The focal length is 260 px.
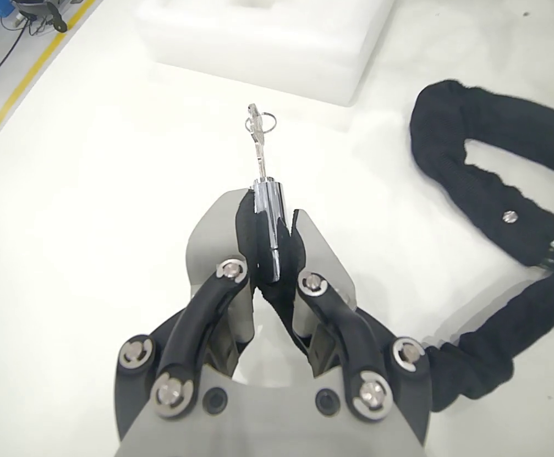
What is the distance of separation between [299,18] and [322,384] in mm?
235

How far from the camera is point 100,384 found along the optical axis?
0.528 feet

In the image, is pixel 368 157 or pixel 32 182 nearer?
pixel 368 157

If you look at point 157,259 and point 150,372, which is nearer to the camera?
point 150,372

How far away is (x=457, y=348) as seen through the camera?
12.8cm

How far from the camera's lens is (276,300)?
11.1cm

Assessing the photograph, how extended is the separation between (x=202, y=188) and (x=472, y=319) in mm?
191

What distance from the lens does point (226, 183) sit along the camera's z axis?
0.194 metres

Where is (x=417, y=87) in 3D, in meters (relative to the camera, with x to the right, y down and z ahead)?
(0.111, -0.111, 0.199)

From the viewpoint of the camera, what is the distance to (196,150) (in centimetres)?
20.7

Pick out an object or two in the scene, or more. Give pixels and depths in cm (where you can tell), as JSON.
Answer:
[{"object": "key", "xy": [257, 133]}, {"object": "chrome lock cylinder", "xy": [268, 199], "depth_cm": 12.7}, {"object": "white foam tray", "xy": [289, 4], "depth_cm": 19.9}, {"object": "black sleeved chain", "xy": [489, 201]}]

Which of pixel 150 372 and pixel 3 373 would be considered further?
pixel 3 373

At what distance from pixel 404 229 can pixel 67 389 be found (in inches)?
9.40

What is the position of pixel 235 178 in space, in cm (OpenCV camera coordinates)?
(-3.1, -3.7, 19.4)

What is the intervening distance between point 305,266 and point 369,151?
127 mm

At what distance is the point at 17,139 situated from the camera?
24.2 centimetres

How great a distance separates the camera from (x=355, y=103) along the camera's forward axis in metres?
0.202

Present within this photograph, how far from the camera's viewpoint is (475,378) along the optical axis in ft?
0.388
